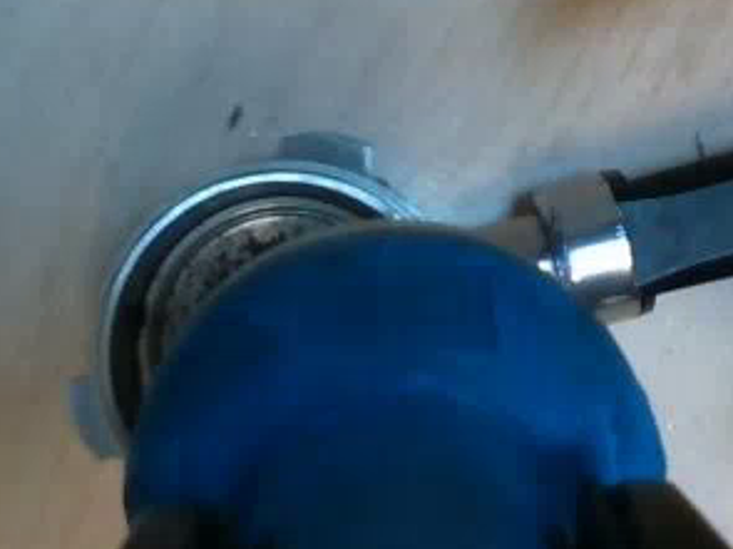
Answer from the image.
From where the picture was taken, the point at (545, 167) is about 27.5 centimetres away.
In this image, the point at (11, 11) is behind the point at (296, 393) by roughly 14.2 centimetres.
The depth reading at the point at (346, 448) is 11.6 centimetres.
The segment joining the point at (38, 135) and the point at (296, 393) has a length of 15.5 centimetres.
